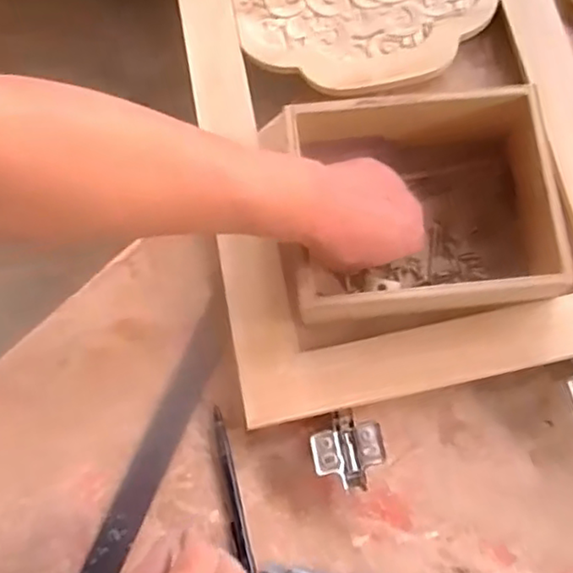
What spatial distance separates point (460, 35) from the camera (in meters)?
0.584

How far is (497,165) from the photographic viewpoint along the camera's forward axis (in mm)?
567

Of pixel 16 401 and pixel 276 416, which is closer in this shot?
pixel 276 416

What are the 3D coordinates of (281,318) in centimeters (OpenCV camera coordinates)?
(-0.3, 2.6, 53.9)

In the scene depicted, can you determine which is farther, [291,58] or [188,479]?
[291,58]

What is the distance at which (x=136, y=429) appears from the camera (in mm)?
554

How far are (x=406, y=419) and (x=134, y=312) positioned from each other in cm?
25.2

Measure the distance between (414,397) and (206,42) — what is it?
1.250 feet

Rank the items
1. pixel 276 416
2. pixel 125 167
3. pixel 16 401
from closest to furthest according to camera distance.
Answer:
pixel 125 167 → pixel 276 416 → pixel 16 401

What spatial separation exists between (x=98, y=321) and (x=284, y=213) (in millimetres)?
244

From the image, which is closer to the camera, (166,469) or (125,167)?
(125,167)

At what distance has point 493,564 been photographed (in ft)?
1.649

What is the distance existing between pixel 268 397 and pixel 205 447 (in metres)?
0.073

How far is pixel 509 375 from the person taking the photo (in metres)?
0.527

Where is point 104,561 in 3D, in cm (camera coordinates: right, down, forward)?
(-14.1, 21.6, 53.5)

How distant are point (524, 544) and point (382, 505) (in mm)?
117

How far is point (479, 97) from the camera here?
19.90 inches

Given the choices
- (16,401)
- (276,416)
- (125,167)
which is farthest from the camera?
(16,401)

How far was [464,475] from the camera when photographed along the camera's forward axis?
0.521 metres

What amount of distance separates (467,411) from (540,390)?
0.212 feet

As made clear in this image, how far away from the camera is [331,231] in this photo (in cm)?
44.1

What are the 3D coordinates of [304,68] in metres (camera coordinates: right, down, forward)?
(0.018, -0.207, 0.596)

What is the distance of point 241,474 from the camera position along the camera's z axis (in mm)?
540
